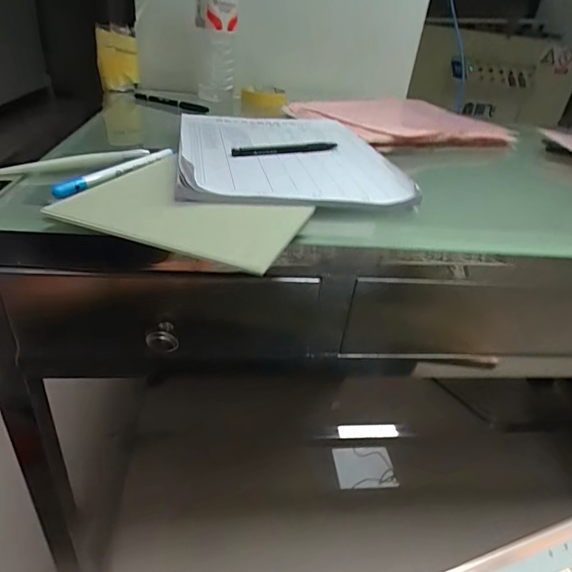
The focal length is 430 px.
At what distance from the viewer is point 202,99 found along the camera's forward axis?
2.404ft

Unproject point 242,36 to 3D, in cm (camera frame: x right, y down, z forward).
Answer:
(-7.5, -43.1, 74.0)

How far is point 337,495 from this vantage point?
1.020 meters

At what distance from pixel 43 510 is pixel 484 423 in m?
0.987

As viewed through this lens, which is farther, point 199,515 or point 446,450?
point 446,450

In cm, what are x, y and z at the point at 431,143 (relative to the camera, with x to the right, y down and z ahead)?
(20.4, -20.0, 60.1)

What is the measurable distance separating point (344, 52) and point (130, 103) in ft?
1.667

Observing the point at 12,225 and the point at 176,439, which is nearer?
the point at 12,225

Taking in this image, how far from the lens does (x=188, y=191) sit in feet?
1.115

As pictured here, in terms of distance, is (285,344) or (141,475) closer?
(285,344)

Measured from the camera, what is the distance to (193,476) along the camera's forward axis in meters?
0.878

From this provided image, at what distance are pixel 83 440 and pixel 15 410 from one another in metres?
0.320

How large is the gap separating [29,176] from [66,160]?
33mm

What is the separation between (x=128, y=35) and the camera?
0.667 metres

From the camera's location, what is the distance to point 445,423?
3.619ft

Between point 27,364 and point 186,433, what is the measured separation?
1.833 feet

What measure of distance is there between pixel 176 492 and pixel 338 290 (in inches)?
27.01

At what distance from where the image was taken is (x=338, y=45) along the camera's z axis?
923mm

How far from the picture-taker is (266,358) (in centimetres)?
40.1

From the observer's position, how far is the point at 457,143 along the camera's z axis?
62.2cm

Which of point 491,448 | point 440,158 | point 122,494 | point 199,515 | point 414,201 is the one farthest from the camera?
point 491,448

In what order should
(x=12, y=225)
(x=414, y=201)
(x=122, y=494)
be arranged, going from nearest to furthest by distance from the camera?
(x=12, y=225) < (x=414, y=201) < (x=122, y=494)

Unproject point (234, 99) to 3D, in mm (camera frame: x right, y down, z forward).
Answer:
(-96, -348, 798)
